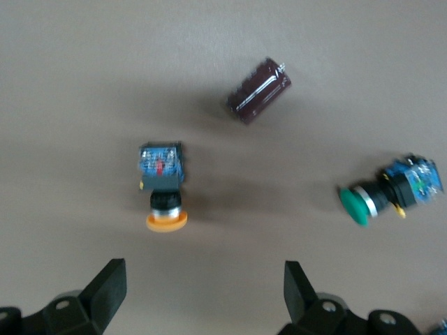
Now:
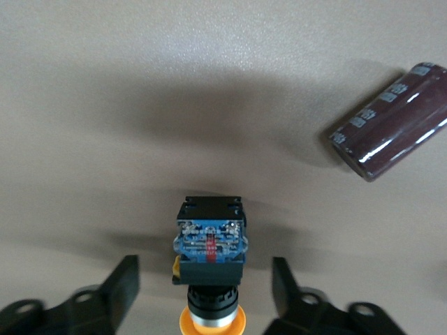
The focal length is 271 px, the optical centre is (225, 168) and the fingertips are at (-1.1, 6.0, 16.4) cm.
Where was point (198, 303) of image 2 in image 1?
[154, 201]
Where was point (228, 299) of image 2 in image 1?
[172, 199]
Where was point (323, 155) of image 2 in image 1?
[226, 114]
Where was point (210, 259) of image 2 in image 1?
[159, 173]
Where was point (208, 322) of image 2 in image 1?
[162, 212]
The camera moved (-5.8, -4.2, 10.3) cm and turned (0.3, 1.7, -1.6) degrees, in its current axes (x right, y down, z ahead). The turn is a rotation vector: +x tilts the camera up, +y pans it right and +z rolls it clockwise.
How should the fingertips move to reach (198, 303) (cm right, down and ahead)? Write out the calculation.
In image 1: (154, 201)
Lens distortion: small
With the camera's turn undone = (154, 201) rotated by (-0.3, -1.7, 1.6) degrees = (144, 201)
Parallax in y = 201 − 303 = -102 px
Pixels from centre = 201 − 168 = 33 px
Depth = (focal length × move down − pixels from centre × move ahead) ÷ parallax = (271 × (-4.2) − 33 × 10.3) ÷ (-102) = (-1138.2 − 339.9) ÷ (-102) = -1478.1 ÷ (-102) = 14.5 cm
Right of the camera = (x − centre x) × depth ÷ focal length = (198 − 225) × 14.5 ÷ 271 = -1.4 cm
Down from the camera = (y − centre y) × depth ÷ focal length = (303 − 168) × 14.5 ÷ 271 = 7.2 cm
Offset = (right, down, depth) − fingertips = (-1.4, 7.2, 14.5) − (-1.1, 6.0, 16.4) = (-0.3, 1.2, -1.9) cm
Would the fingertips close on that exact spot? maybe
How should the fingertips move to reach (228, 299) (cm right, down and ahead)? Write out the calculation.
In image 1: (172, 199)
Lens distortion: small
With the camera's turn undone = (172, 199) rotated by (-0.3, -1.7, 1.6) degrees = (163, 199)
Parallax in y = 199 − 299 = -100 px
Pixels from centre = 199 − 168 = 31 px
Depth = (focal length × move down − pixels from centre × move ahead) ÷ parallax = (271 × (-4.2) − 31 × 10.3) ÷ (-100) = (-1138.2 − 319.3) ÷ (-100) = -1457.5 ÷ (-100) = 14.6 cm
Right of the camera = (x − centre x) × depth ÷ focal length = (228 − 225) × 14.6 ÷ 271 = 0.2 cm
Down from the camera = (y − centre y) × depth ÷ focal length = (299 − 168) × 14.6 ÷ 271 = 7.1 cm
Offset = (right, down, depth) − fingertips = (0.2, 7.1, 14.6) − (-1.1, 6.0, 16.4) = (1.3, 1.1, -1.8) cm
Would the fingertips close on that exact spot? yes
